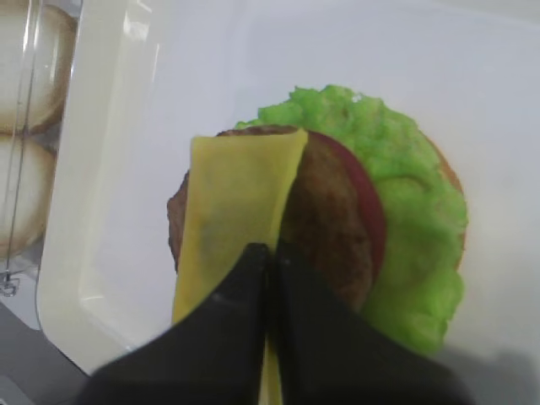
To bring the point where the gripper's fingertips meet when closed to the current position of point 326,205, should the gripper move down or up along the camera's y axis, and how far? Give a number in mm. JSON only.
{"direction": "up", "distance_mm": 20}

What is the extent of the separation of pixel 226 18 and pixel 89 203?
0.150 m

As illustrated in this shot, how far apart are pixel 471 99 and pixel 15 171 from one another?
246mm

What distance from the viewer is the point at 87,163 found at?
27.0cm

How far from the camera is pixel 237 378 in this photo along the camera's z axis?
52 mm

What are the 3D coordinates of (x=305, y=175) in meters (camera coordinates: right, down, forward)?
(0.012, -0.005, 0.142)

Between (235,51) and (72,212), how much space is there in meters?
0.152

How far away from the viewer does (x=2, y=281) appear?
25.7 cm

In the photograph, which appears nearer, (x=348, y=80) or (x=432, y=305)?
(x=432, y=305)

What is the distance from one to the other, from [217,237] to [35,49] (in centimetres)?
19.0

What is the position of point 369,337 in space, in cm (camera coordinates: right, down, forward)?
(1.6, 2.4, 6.9)

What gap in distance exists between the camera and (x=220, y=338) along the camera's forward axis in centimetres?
6.7

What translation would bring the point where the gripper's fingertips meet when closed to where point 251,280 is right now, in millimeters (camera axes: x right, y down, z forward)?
(-4, -5, -30)

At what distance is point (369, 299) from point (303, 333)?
0.086 m

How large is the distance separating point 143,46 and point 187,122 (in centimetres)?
6.4

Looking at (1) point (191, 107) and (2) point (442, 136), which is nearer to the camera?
(2) point (442, 136)

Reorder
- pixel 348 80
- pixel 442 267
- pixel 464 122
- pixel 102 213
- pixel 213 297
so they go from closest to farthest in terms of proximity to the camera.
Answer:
pixel 213 297, pixel 442 267, pixel 464 122, pixel 348 80, pixel 102 213

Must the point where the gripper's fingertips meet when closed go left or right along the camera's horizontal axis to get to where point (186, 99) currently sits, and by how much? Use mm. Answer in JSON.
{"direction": "left", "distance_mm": 49}

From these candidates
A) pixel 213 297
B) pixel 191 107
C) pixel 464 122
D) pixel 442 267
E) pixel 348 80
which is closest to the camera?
pixel 213 297

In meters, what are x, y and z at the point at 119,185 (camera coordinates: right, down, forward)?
(-0.099, -0.003, 0.268)

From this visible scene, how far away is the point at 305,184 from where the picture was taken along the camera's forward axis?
0.466ft

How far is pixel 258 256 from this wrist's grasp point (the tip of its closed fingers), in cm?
1.8

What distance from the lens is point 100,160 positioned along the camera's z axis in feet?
0.899

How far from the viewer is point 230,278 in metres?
0.094

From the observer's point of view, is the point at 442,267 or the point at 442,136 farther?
the point at 442,136

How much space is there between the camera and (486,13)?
5.97 inches

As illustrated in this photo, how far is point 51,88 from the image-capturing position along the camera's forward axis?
0.262 m
